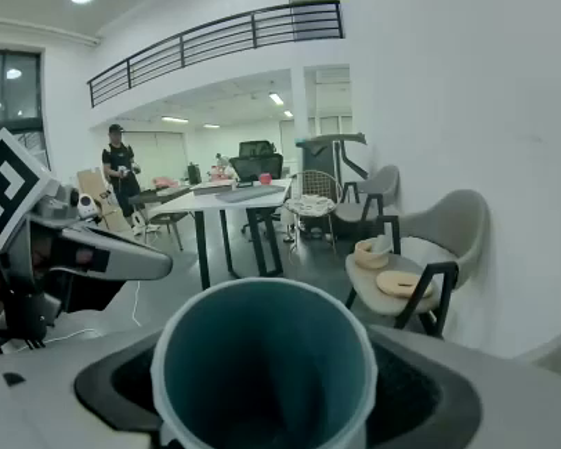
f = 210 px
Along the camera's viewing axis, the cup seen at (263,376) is 104 mm out.
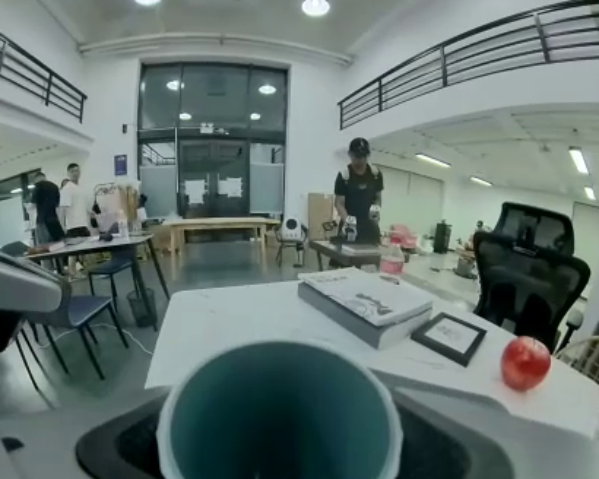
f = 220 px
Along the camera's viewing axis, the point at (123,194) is 3867 mm out.
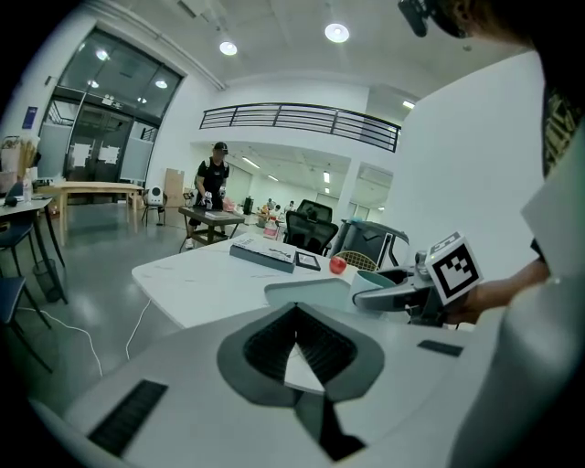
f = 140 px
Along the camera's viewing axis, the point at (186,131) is 3262 mm out.
